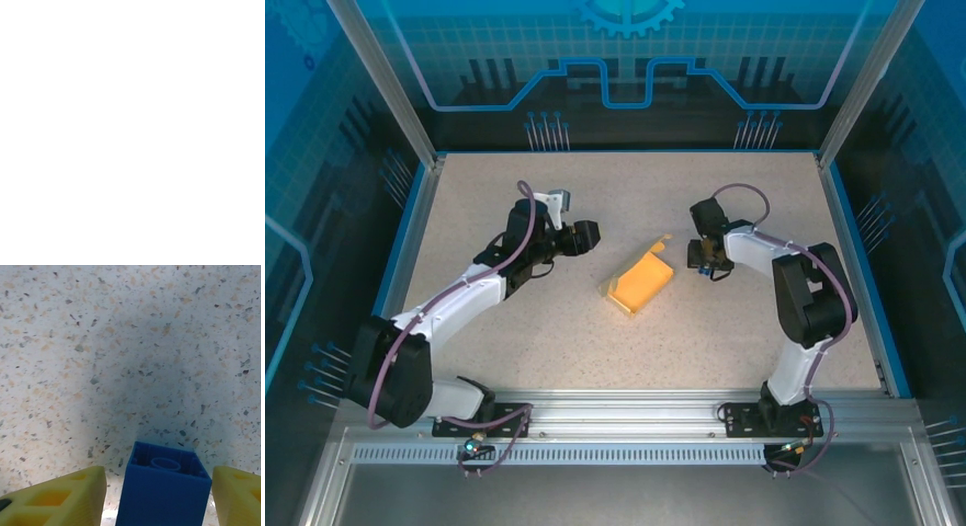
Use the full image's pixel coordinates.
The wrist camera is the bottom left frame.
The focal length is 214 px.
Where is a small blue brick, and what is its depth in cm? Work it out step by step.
Position in the image: (163, 493)
Endpoints: (123, 483), (207, 499)
Size in pixels = √((207 - 123)² + (499 - 483)²) = 86 px
True size ≈ 3.1 cm
Depth = focal length · true size / size in pixels = 214 · 3.1 / 86 = 7.7 cm
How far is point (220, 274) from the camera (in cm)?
10.1
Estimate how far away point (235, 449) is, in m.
0.11
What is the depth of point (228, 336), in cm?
10.4
